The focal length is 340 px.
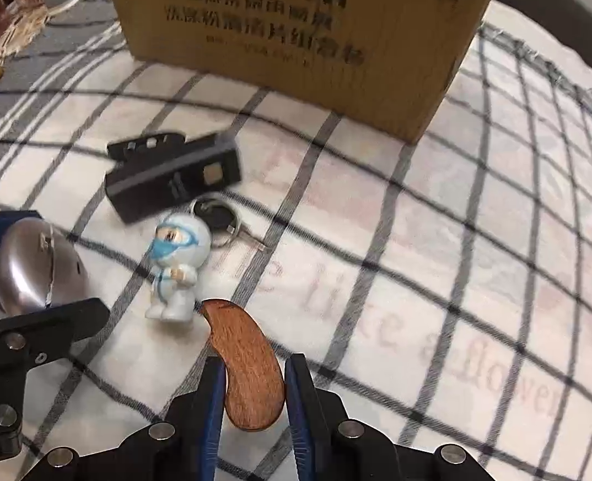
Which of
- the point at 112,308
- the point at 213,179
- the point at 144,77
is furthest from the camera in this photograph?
the point at 144,77

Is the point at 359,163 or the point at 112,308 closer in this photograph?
the point at 112,308

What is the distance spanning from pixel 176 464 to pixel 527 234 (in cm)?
23.4

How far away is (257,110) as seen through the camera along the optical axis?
210mm

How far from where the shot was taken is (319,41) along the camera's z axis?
0.544 ft

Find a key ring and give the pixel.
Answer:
(218, 217)

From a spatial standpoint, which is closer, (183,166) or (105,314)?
(105,314)

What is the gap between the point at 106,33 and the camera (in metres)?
0.253

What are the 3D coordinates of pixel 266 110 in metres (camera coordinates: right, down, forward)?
(-0.017, -0.085, 0.211)

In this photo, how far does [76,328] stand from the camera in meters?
0.105

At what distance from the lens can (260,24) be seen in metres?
0.168

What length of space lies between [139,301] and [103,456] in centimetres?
9.9

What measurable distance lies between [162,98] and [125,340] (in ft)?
0.538

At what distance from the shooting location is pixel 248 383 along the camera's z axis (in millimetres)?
109

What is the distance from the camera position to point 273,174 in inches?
7.43

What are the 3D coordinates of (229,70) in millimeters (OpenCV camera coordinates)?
(-43, -120, 214)

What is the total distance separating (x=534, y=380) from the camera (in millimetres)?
152

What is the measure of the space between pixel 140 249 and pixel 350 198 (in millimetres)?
116
